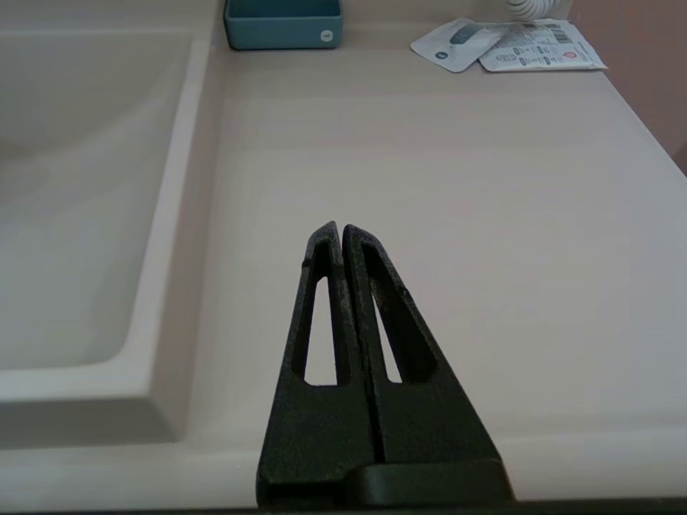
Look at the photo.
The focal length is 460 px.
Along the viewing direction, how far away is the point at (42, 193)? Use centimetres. 40.5 centimeters
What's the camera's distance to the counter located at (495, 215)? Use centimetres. 34.8 centimeters
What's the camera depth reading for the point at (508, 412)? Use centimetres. 25.8 centimeters
